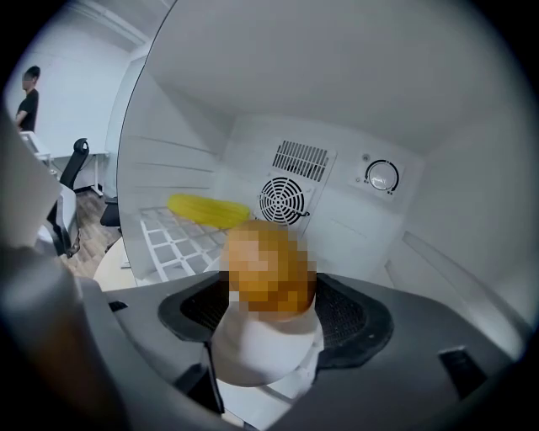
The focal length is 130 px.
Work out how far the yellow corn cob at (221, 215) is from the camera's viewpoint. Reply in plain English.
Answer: Along the camera's viewing axis, the yellow corn cob at (221, 215) is 21.0 cm out.
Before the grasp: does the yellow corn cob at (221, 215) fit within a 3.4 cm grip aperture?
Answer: No
